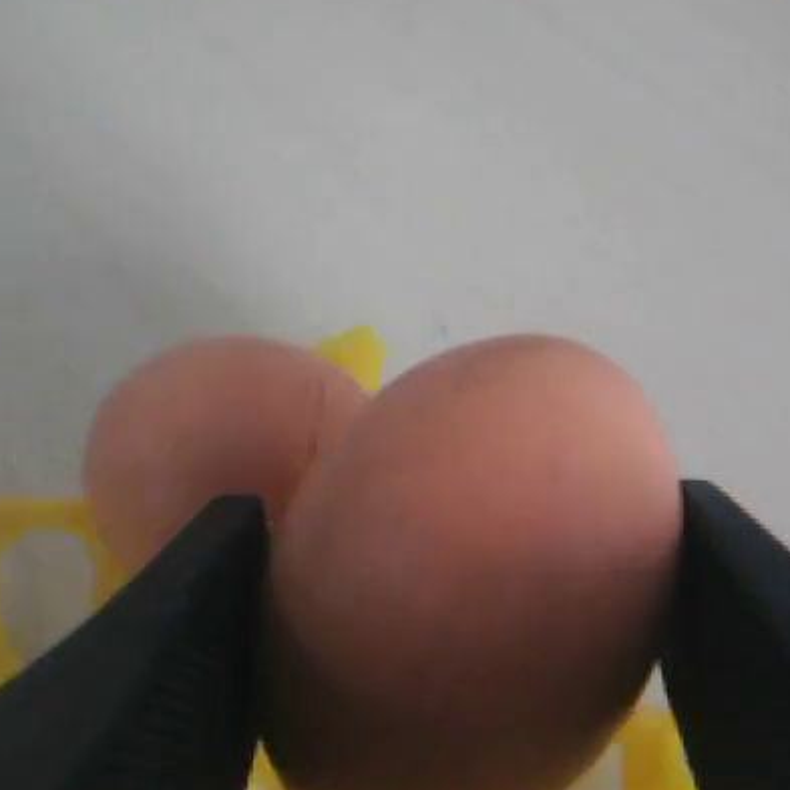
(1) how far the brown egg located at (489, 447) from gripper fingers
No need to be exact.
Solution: About 3 centimetres
